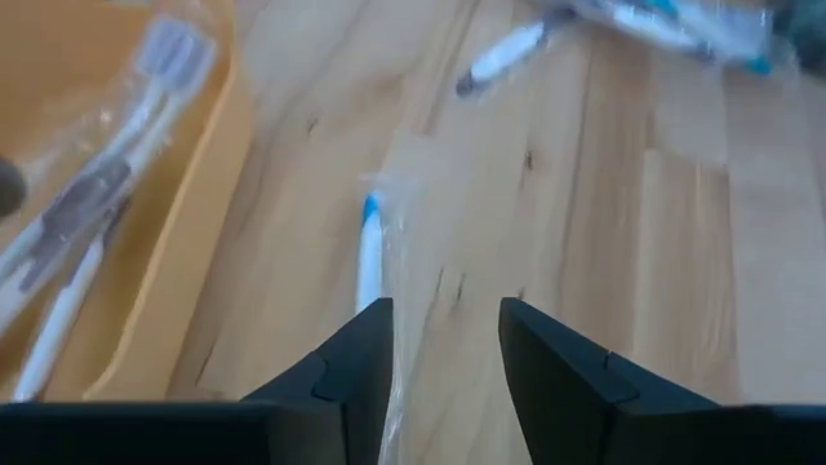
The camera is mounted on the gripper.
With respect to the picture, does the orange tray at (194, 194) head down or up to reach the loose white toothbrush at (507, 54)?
up
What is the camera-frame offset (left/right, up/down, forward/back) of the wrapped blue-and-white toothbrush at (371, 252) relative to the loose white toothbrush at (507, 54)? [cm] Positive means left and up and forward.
(7.6, -11.6, -5.4)
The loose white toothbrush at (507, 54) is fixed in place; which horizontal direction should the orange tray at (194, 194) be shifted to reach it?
right
